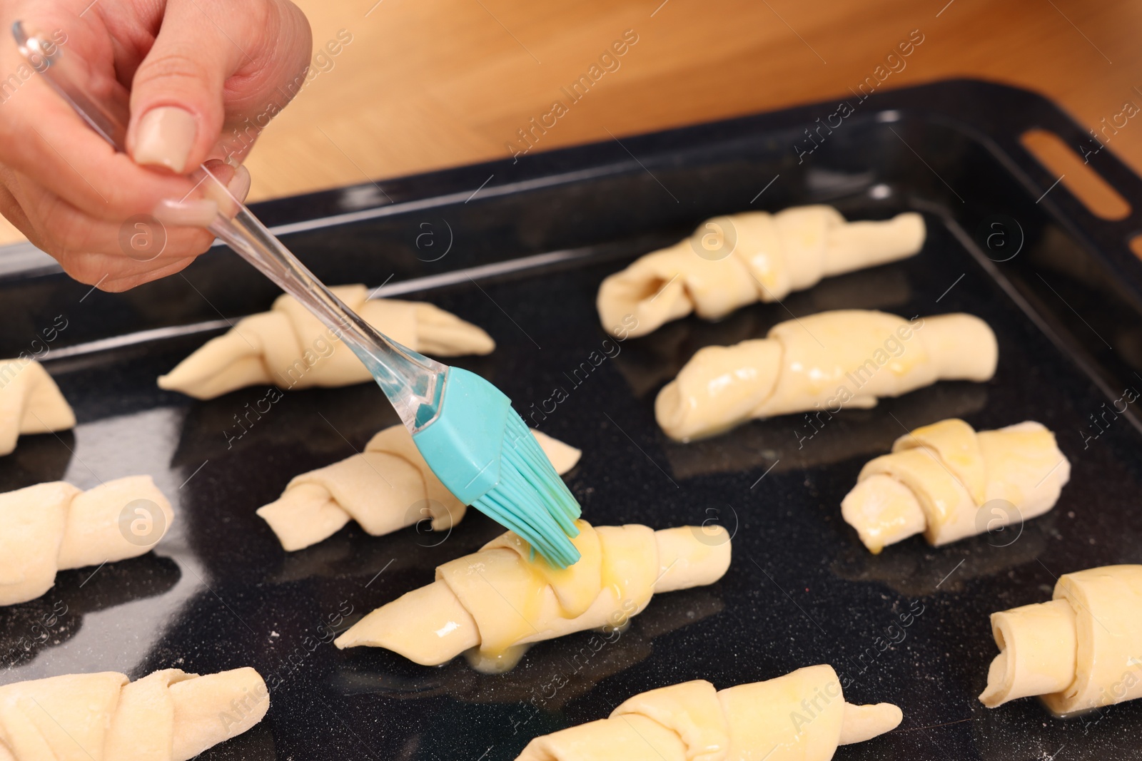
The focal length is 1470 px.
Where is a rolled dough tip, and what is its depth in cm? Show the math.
Pixel: (417, 627)
Opposite edges: (334, 640), (475, 622)
Span in pixels = sqrt((475 - 334)^2 + (640 - 622)^2) = 142 px
Real span ≈ 3.6 cm
Depth = focal length * real span / span in pixels = 1470 * 3.6 / 142 = 37.3 cm
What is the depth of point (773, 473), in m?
0.423
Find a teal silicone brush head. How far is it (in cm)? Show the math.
Pixel: (499, 466)
Opposite edges: (442, 395), (574, 559)
Span in pixels = sqrt((574 - 442)^2 + (559 - 395)^2) = 211 px
Real span ≈ 5.1 cm
Depth = focal length * real span / span in pixels = 1470 * 5.1 / 211 = 35.5 cm
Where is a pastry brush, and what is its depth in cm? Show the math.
Pixel: (405, 378)
Opposite edges: (17, 22), (574, 547)
Span in pixels = sqrt((574 - 17)^2 + (547 - 22)^2) = 765 px
Real span ≈ 18.4 cm
Depth = focal length * real span / span in pixels = 1470 * 18.4 / 765 = 35.4 cm
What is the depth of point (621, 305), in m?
0.458
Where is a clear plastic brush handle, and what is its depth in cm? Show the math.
Pixel: (256, 243)
Opposite edges: (13, 24), (437, 407)
Span in pixels = sqrt((437 - 13)^2 + (407 - 24)^2) = 571 px
Real span ≈ 13.1 cm
Depth = focal length * real span / span in pixels = 1470 * 13.1 / 571 = 33.7 cm
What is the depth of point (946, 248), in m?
0.488
